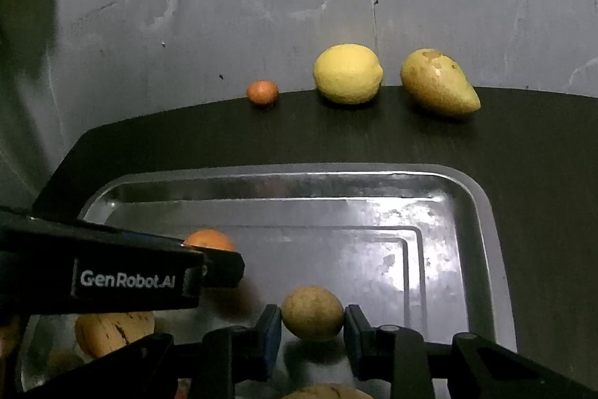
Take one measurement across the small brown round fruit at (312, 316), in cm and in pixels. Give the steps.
True span ≈ 2.2 cm
Edges: (312, 285), (312, 340)
Span in the image = 340 - 285 = 55 px
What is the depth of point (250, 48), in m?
0.314
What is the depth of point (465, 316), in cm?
16.9
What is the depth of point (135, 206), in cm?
24.7
